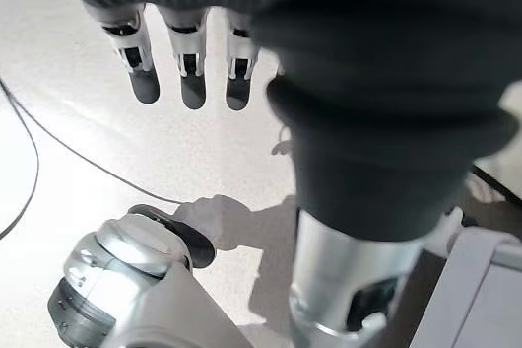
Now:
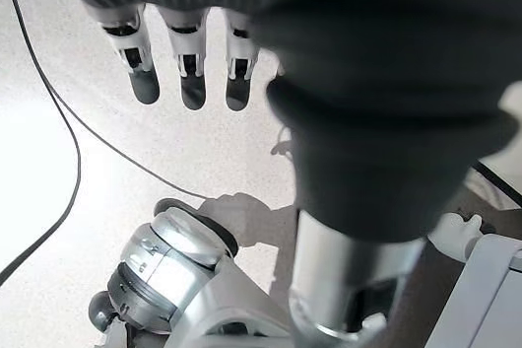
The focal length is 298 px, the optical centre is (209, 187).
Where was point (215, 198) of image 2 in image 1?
[190, 202]
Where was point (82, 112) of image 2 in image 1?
[44, 119]
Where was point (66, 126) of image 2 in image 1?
[27, 134]
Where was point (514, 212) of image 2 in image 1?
[499, 205]
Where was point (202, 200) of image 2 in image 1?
[176, 205]
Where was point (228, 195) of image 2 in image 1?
[206, 198]
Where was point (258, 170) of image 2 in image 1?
[232, 171]
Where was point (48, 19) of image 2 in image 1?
[6, 25]
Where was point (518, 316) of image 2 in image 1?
[501, 313]
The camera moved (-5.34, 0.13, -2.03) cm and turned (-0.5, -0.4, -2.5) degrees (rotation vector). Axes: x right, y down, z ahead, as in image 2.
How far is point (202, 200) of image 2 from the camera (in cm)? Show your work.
Match in image 1: (176, 205)
Lens distortion: small
With the camera's turn undone = (176, 205) rotated by (0.5, 0.4, 2.5) degrees = (177, 201)
Disparity in x = 177 − 202 = -25 px
Pixels from centre = 177 − 209 = -32 px
Depth = (focal length × move right − pixels from centre × move ahead) ÷ disparity = (298 × (-5.34) − (-32) × (-2.03)) ÷ (-25) = (-1591.32 − 64.96) ÷ (-25) = -1656.28 ÷ (-25) = 66.3 cm
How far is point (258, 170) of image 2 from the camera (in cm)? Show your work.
Match in image 1: (232, 171)
Lens distortion: small
With the camera's turn undone = (232, 171) rotated by (0.5, 0.4, 2.5) degrees = (235, 169)
Disparity in x = 235 − 258 = -23 px
Pixels from centre = 235 − 209 = 26 px
Depth = (focal length × move right − pixels from centre × move ahead) ÷ disparity = (298 × (-5.34) − 26 × (-2.03)) ÷ (-23) = (-1591.32 − (-52.78)) ÷ (-23) = -1538.54 ÷ (-23) = 66.9 cm
